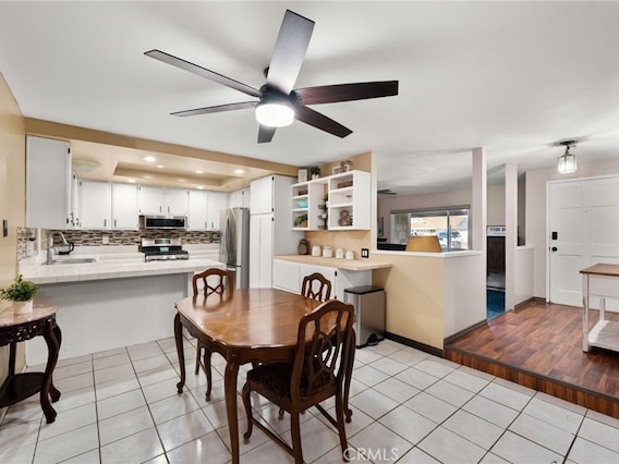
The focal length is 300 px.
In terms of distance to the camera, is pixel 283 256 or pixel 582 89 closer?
pixel 582 89

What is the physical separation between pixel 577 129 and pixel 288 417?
379 cm

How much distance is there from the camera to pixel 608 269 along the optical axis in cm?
273

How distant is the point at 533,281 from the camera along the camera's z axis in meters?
4.98

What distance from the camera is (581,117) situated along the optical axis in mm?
2696

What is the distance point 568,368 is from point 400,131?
8.49 ft

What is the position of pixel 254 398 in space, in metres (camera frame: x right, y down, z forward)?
(-0.42, 1.29, 2.35)

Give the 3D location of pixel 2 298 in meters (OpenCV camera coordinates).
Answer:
(-2.01, 0.44, 2.01)

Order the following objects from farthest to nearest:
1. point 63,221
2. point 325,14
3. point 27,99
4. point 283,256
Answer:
point 283,256 → point 63,221 → point 27,99 → point 325,14

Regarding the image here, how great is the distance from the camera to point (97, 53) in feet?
5.97

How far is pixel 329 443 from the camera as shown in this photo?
5.93ft

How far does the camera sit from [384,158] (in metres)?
4.28

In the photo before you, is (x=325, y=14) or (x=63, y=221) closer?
(x=325, y=14)

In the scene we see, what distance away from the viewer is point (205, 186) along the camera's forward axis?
5820 millimetres

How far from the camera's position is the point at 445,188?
7.01 metres

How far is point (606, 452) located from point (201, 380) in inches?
110

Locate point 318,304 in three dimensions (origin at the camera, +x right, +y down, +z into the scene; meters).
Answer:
(0.07, 0.55, 2.29)

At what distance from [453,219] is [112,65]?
7.11 metres

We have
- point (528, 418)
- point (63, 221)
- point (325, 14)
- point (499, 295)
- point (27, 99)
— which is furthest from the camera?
point (499, 295)

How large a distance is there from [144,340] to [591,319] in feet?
17.9

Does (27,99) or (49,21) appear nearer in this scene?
(49,21)

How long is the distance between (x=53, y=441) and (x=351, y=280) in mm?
2760

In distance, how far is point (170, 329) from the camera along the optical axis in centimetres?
353
